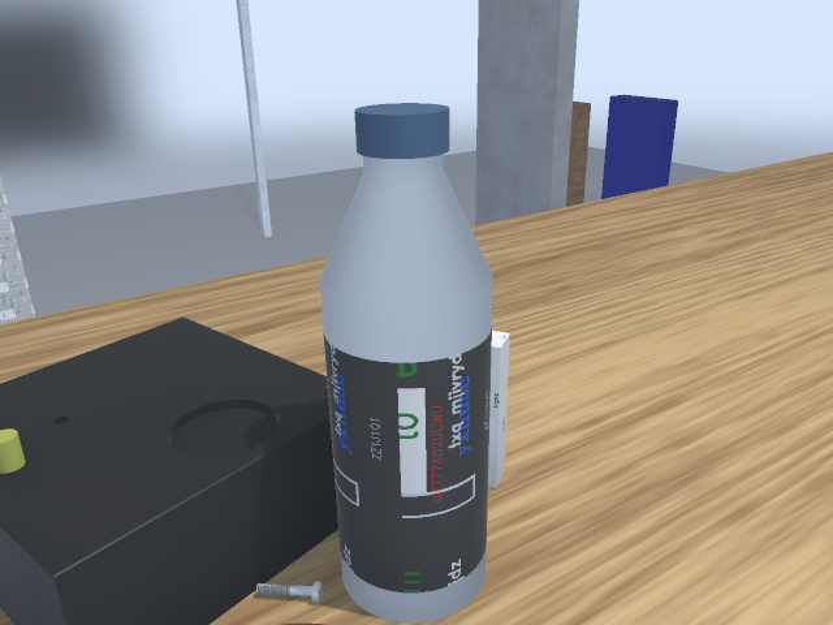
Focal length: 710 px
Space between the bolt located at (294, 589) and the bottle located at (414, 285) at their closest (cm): 0.9
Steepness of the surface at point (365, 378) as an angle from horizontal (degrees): 90
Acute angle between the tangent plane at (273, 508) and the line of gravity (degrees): 0
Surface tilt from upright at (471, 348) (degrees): 1
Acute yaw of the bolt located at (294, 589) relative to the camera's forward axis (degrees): 84
